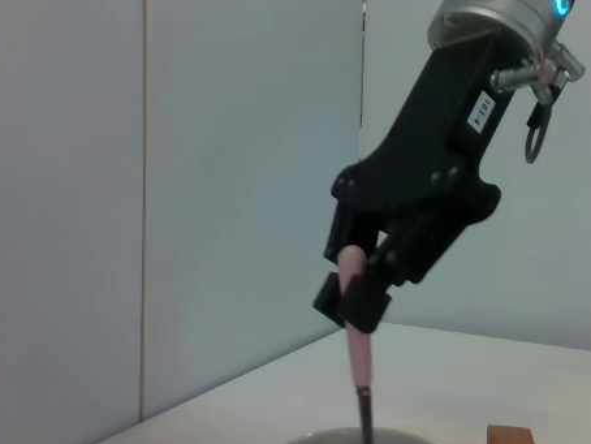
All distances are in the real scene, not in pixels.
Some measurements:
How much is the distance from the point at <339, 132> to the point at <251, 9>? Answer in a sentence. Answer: The distance is about 23.1 centimetres.
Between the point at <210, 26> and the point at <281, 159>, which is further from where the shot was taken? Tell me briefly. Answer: the point at <281, 159>
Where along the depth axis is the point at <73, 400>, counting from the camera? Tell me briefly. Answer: Maybe 59.4 centimetres.
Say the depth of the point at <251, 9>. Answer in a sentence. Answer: The point at <251, 9> sits about 76.5 centimetres away.
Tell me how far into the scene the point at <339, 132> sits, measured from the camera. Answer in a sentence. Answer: Its depth is about 95.3 centimetres.
